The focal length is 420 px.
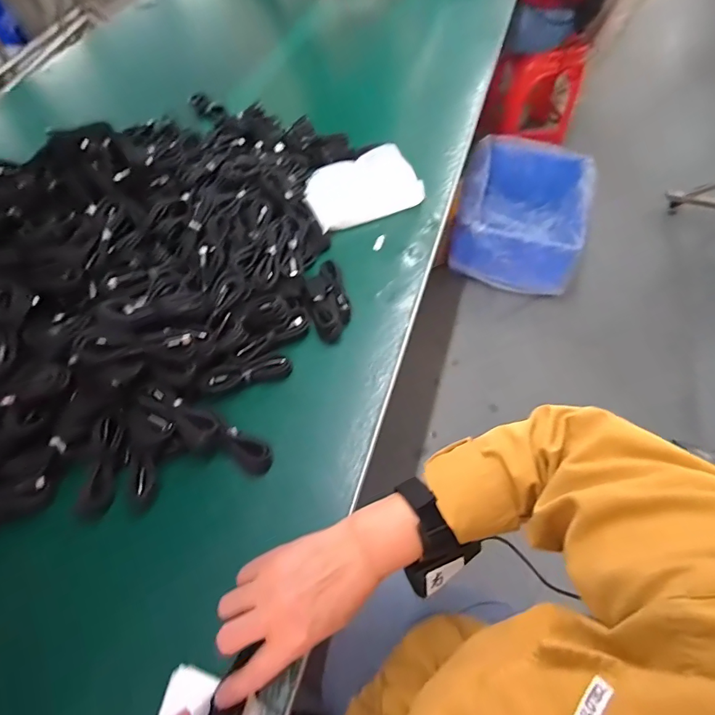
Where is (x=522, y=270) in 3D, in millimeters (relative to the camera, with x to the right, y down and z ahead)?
(576, -305, 1460)

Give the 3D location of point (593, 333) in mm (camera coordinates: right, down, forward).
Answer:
(850, -85, 1503)

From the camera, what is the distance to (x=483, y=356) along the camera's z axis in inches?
55.04

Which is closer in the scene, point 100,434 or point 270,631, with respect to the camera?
point 270,631

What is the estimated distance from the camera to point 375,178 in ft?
2.274

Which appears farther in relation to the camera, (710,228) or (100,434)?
(710,228)

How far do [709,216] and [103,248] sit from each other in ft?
6.718

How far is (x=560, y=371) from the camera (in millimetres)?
1427

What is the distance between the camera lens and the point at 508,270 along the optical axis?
1.474 metres

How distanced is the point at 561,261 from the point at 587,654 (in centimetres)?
141.8

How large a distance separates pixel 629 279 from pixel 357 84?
3.945ft

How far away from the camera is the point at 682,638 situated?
7.48 inches

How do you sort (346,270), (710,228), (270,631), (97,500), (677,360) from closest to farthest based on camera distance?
(270,631), (97,500), (346,270), (677,360), (710,228)

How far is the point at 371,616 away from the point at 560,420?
0.306m

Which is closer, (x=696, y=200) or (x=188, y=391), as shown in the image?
(x=188, y=391)

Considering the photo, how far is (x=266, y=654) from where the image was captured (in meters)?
0.309

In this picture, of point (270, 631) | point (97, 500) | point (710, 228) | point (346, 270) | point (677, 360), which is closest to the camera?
point (270, 631)

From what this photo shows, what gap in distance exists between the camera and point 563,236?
4.716ft

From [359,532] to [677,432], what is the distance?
1.437 m

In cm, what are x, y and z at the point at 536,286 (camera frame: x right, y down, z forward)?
(64.4, -25.4, 150.3)

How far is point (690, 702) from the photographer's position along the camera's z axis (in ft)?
0.530

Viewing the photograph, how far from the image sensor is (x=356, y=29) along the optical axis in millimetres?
1321

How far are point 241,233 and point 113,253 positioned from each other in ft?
0.545
